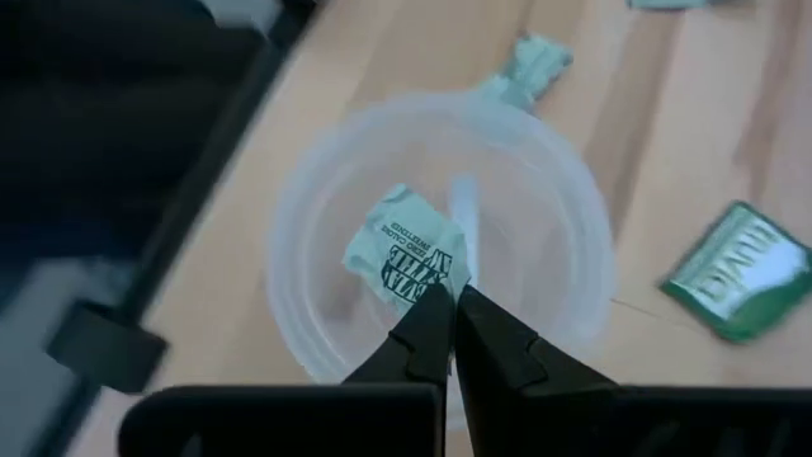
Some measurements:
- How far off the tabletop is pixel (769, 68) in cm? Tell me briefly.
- Measured up from the tabletop, pixel (769, 68) is at 0.0 centimetres.
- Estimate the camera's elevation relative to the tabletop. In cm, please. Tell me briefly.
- The lens's height over the tabletop is 17.4 centimetres.
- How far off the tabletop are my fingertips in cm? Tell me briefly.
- The fingertips are 6.4 centimetres off the tabletop.
